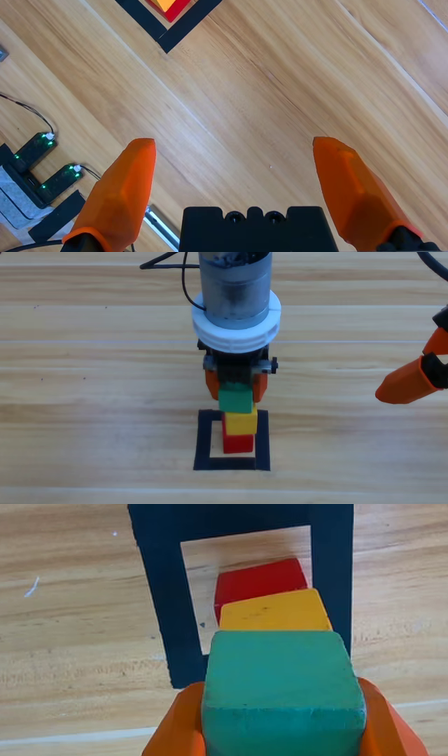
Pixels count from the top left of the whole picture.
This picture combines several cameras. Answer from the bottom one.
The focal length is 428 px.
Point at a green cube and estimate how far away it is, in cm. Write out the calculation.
Location: (279, 713)
Edge pixels: (202, 718), (365, 718)
Size in pixels = 365 - 202 = 163 px
Physical size ≈ 4.1 cm
Distance = focal length * physical size / size in pixels = 428 * 4.1 / 163 = 10.8 cm
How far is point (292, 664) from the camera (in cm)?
12.1
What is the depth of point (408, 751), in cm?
10.0
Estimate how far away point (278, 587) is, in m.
0.18
